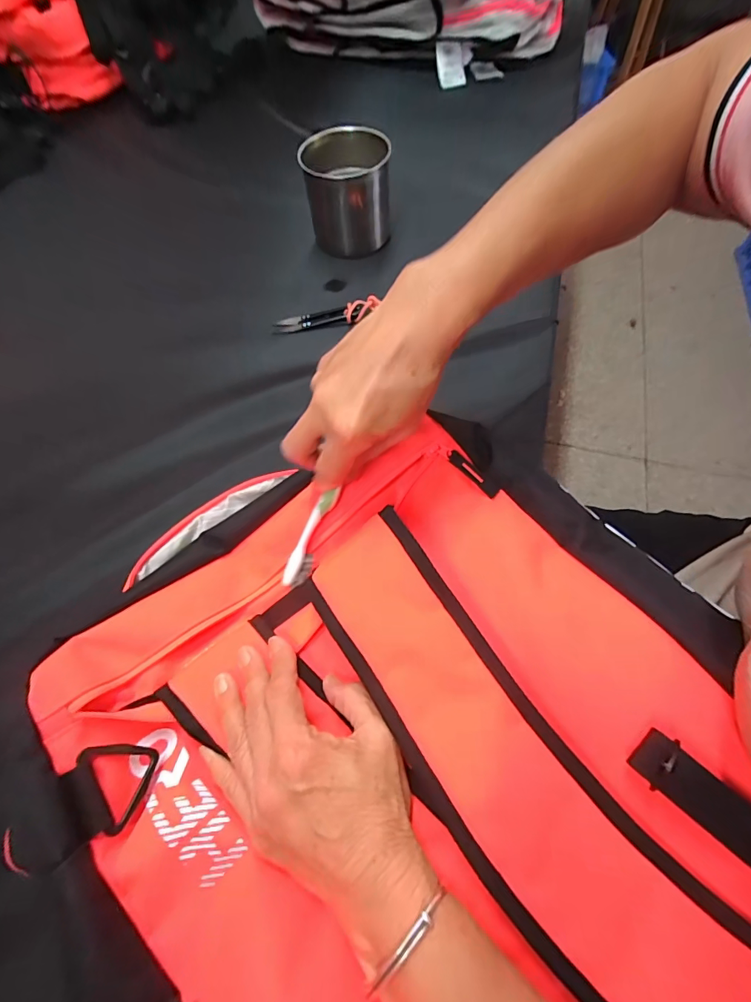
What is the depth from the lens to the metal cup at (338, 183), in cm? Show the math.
Opposite edges: (343, 125), (343, 258)
Actual size parallel to the image plane: about 16.3 cm
Size in pixels = 258 - 125 = 133 px
Focal length: about 420 px
Distance from the camera = focal length * actual size / size in pixels = 420 * 16.3 / 133 = 51.5 cm
